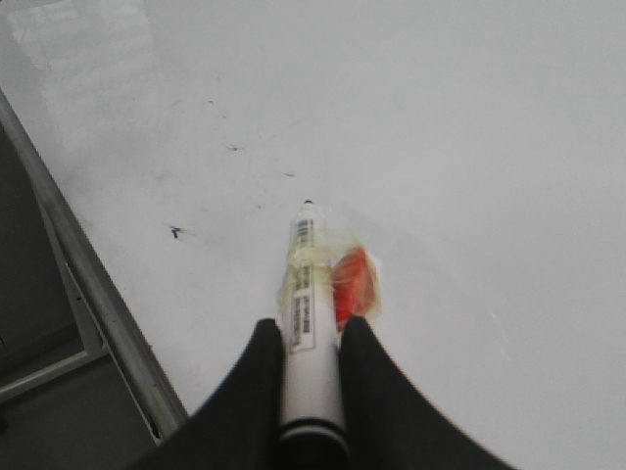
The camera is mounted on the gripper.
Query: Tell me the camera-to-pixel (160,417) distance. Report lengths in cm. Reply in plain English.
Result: Pixel (160,417) appears at a camera distance of 28.8 cm.
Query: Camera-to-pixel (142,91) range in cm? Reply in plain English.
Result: Pixel (142,91) lies at roughly 39.8 cm from the camera.
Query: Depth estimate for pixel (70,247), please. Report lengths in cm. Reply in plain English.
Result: From the viewpoint of this photo, pixel (70,247) is 38.6 cm away.
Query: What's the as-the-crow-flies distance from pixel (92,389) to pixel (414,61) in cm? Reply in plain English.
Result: Measured point to point, pixel (92,389) and pixel (414,61) are 125.2 cm apart.
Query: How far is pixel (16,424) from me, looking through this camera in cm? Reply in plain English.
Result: The camera is separated from pixel (16,424) by 121.2 cm.
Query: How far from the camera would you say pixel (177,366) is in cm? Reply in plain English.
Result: The depth of pixel (177,366) is 29.9 cm.
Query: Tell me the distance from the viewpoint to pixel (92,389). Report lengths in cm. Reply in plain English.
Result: The depth of pixel (92,389) is 124.0 cm.
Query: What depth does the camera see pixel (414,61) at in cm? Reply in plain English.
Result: Looking through the camera, pixel (414,61) is about 26.5 cm away.
